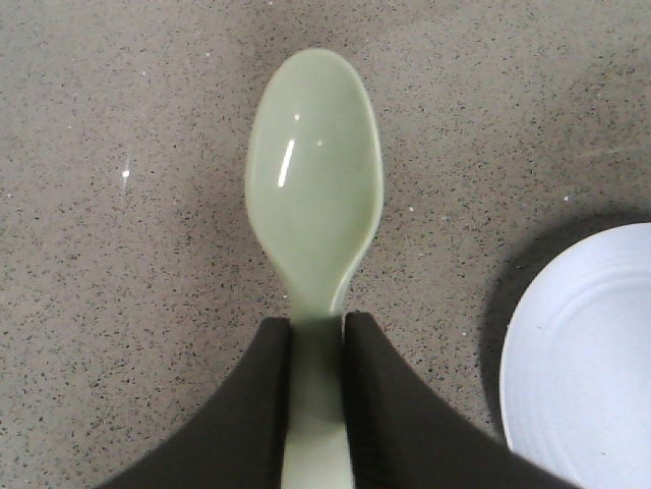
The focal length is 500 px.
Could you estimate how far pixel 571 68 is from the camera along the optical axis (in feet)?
1.283

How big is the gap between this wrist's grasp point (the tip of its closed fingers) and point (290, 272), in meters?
0.019

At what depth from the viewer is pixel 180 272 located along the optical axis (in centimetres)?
35.0

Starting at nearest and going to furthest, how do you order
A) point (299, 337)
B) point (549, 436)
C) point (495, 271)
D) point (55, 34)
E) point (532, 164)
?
point (299, 337)
point (549, 436)
point (495, 271)
point (532, 164)
point (55, 34)

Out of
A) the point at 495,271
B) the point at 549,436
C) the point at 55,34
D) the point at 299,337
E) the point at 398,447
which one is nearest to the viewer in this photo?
the point at 398,447

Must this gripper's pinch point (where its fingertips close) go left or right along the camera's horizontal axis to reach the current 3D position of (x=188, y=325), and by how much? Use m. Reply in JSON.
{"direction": "left", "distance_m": 0.084}

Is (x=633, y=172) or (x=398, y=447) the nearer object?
(x=398, y=447)

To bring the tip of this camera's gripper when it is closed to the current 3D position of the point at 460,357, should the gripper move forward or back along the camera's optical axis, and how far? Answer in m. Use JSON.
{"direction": "forward", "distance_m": 0.207}

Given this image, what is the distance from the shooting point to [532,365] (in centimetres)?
31.0

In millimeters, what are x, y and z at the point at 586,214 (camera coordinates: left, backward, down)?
(-192, -355, -5)

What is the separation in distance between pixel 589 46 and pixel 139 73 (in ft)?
1.161

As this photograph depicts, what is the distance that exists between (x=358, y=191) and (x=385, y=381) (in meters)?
0.057

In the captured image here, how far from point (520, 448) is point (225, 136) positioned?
0.285m

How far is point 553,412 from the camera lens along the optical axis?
30.5 centimetres

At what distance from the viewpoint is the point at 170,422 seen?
32.0 cm

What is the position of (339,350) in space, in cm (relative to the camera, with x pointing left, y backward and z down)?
(-0.6, -11.7, 3.0)

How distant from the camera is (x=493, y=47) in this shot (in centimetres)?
39.8

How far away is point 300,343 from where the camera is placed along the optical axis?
0.384 feet

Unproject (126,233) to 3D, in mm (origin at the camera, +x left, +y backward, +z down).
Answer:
(133, -359, 9)

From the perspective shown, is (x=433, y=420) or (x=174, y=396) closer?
(x=433, y=420)

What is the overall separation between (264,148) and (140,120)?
28.7 centimetres

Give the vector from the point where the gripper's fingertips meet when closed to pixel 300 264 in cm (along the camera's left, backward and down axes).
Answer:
(0.3, -0.5, -1.9)

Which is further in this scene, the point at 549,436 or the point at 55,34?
the point at 55,34

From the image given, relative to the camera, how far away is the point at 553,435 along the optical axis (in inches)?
11.85

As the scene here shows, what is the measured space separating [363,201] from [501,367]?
0.219 metres

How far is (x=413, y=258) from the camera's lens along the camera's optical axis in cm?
34.8

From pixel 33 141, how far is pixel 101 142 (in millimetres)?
52
